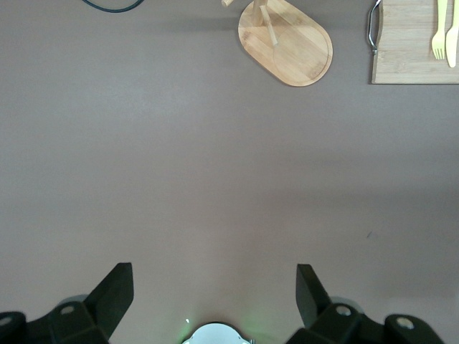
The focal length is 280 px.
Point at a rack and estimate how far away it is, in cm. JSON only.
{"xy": [287, 40], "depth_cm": 59.4}
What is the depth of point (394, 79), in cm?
59.9
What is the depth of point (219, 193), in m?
0.67
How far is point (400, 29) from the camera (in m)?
0.58
